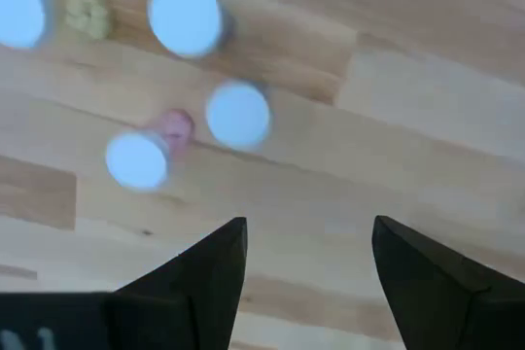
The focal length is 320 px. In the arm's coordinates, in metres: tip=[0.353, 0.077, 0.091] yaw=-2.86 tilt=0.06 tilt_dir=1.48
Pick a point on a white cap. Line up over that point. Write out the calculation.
White cap: pixel (16, 20)
Where the gripper would land: (300, 144)
Gap right in the picture ≈ -0.107 m
Gap up in the picture ≈ 0.066 m
Picture right, in the arm's axes = (cos(yaw), sin(yaw)) = (cos(-2.86), sin(-2.86)) = (-0.961, -0.278)
Picture up, in the arm's axes = (-sin(yaw), cos(yaw)) = (0.278, -0.961)
Move = gap right · picture right + gap up · picture up = -0.107 · (-0.961, -0.278) + 0.066 · (0.278, -0.961) = (0.121, -0.034) m
New position = tip + move = (0.353, 0.077) + (0.121, -0.034) = (0.474, 0.043) m
Length of the move = √(0.121² + (-0.034)²) = 0.126 m
Lined up already (within 0.02 m)? 0.126 ≥ 0.02, so no
